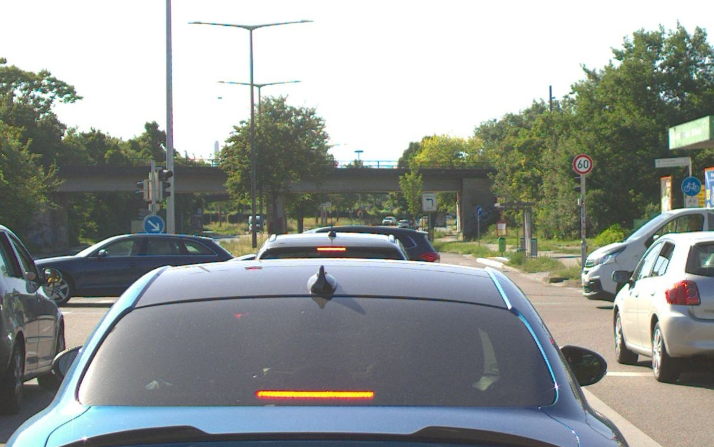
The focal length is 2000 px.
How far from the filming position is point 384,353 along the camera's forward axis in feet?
16.8

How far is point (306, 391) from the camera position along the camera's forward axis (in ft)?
15.3

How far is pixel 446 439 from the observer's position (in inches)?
184

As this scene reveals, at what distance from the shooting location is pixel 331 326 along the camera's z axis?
4.89 metres

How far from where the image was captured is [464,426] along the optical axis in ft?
16.0

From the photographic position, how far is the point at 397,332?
17.1 ft

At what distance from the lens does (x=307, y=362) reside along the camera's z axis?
469cm

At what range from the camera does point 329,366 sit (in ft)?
15.7

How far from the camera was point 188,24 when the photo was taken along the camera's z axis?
61593 mm
